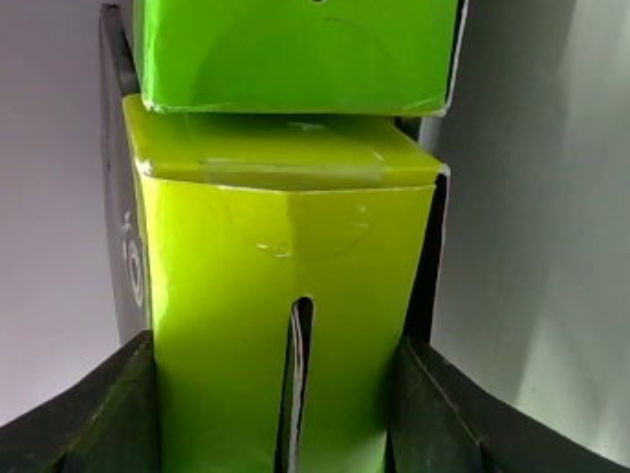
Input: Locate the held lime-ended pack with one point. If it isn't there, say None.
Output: (249,345)
